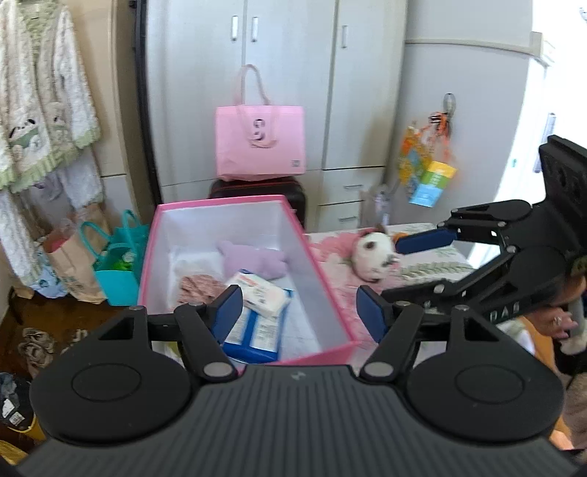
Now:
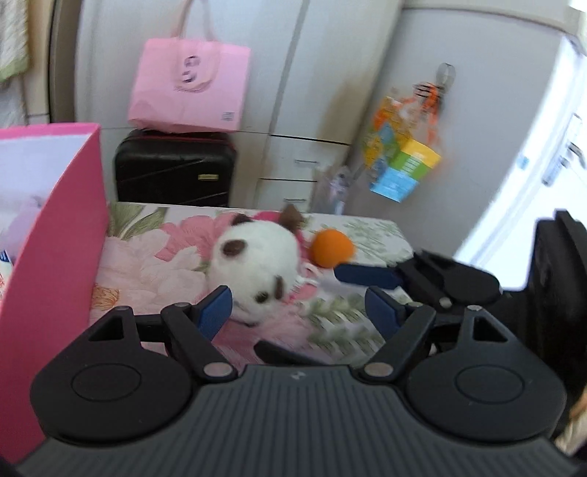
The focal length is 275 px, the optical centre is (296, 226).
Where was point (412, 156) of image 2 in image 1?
[435, 172]
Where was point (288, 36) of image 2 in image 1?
[324, 90]
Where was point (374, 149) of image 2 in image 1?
[406, 170]
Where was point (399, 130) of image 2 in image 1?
[422, 154]
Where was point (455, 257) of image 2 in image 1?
hidden
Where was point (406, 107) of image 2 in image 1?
[425, 135]
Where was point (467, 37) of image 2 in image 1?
[460, 68]
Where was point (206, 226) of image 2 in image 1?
[335, 242]
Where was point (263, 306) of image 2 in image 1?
[385, 268]
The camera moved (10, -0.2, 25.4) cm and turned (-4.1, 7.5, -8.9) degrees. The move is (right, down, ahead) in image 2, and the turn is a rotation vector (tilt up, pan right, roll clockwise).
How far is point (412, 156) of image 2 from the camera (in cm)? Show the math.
Same point in image 1: (435, 172)
Lens distortion: too large to triangulate
Depth by eye ≈ 63.5 cm
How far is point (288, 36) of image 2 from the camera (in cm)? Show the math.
Same point in image 1: (324, 90)
Lens distortion: too large to triangulate
Depth by eye ≈ 71.4 cm
